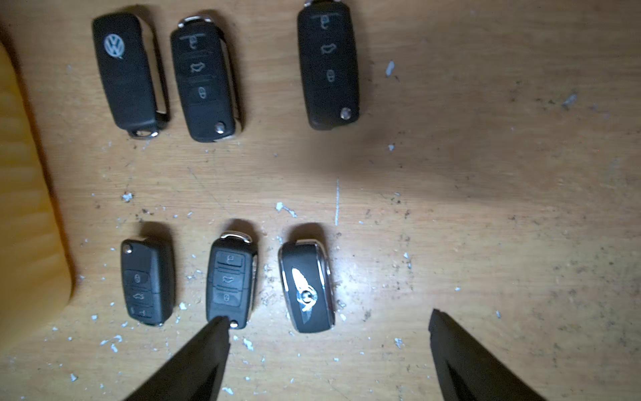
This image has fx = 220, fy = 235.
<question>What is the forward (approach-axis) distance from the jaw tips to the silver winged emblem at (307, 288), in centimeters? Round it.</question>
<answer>Approximately 5 cm.</answer>
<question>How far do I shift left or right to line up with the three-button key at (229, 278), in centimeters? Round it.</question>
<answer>Left: 7 cm.</answer>
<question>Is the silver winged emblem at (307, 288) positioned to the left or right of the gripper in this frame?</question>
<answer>Left.</answer>
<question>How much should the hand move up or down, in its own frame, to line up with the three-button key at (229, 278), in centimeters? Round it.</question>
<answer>Down: 3 cm.</answer>
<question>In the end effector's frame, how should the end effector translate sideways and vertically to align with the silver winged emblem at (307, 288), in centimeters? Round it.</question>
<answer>Left: 1 cm and down: 3 cm.</answer>
